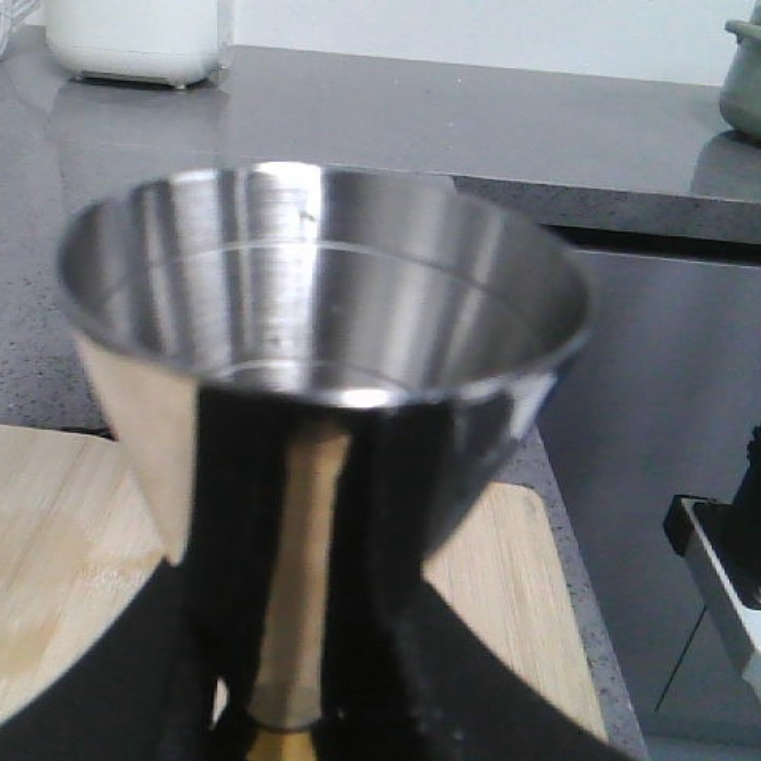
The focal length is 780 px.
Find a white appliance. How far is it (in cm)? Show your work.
Pixel: (138, 42)
Opposite edges: (46, 45), (230, 45)
Span in pixels = 230 − 46 = 184 px
True span ≈ 22.5 cm
Distance from the camera = focal length × true span ÷ span in pixels = 780 × 22.5 ÷ 184 = 95.4 cm
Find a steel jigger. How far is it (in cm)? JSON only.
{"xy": [319, 349], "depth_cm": 12.0}
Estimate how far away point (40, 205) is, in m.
0.59
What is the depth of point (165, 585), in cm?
8.1
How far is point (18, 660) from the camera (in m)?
0.23
